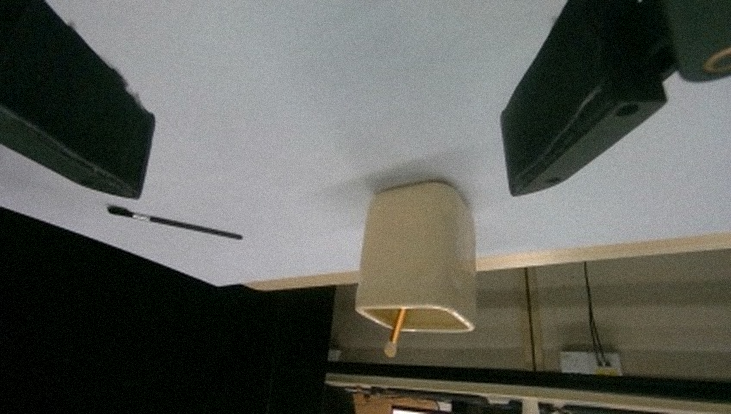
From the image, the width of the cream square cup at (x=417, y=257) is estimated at 0.096 m.
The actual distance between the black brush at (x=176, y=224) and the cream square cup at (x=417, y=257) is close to 0.334 m.
